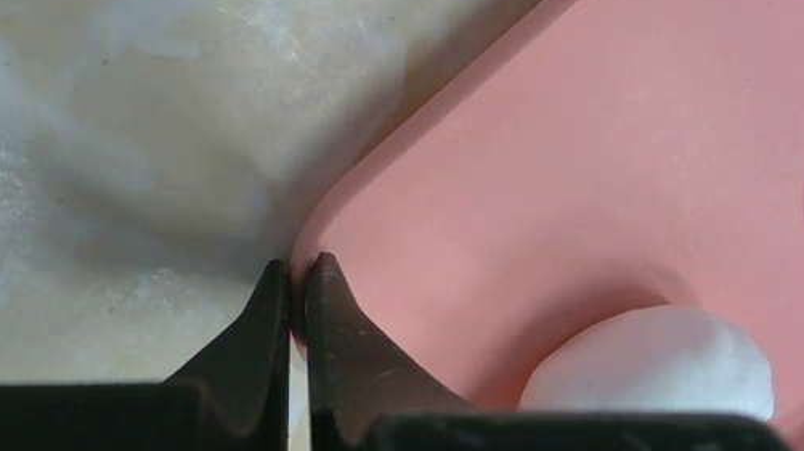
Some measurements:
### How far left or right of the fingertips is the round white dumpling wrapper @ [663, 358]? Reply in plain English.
8.5 cm right.

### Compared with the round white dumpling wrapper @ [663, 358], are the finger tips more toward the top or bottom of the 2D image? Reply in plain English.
The finger tips are nearer the top of the 2D image than the round white dumpling wrapper @ [663, 358].

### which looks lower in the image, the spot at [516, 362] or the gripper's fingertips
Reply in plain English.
In the image, the spot at [516, 362] appears lower than the gripper's fingertips.

